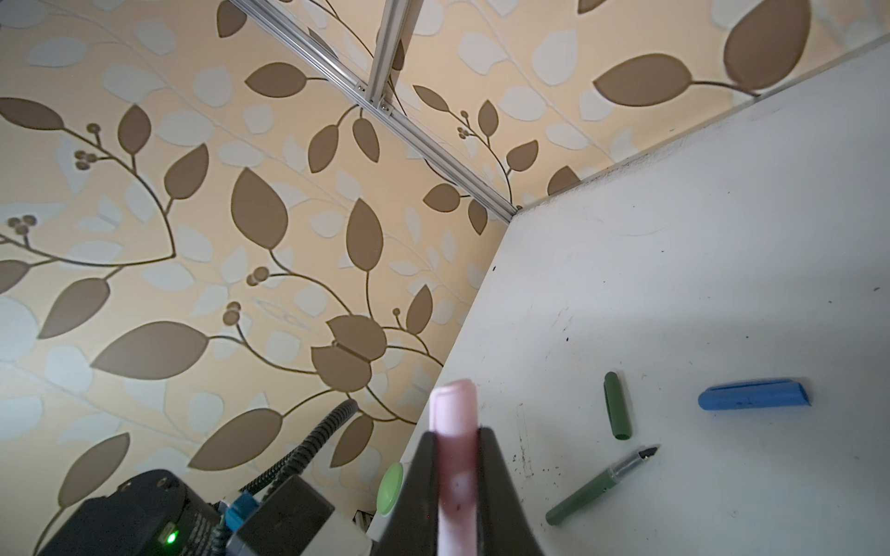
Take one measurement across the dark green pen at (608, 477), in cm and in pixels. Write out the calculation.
True size ≈ 11.8 cm
Endpoints: (547, 522), (652, 446)
Size in pixels = sqrt((652 - 547)^2 + (522 - 446)^2) = 130 px
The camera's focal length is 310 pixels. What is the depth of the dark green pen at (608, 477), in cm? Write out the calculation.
Distance = focal length * true size / size in pixels = 310 * 11.8 / 130 = 28.1 cm
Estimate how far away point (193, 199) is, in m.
0.586
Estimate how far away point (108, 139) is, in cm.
54.4
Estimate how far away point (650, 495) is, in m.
0.241
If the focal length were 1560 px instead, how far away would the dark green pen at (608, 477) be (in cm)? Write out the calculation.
Distance = focal length * true size / size in pixels = 1560 * 11.8 / 130 = 141.6 cm
